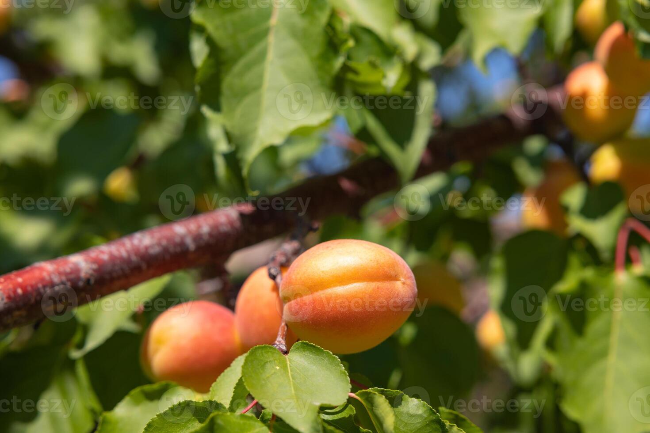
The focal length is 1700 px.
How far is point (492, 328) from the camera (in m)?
0.98
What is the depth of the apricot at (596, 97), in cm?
78.8
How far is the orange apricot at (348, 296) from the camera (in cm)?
64.6
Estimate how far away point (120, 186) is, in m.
1.02
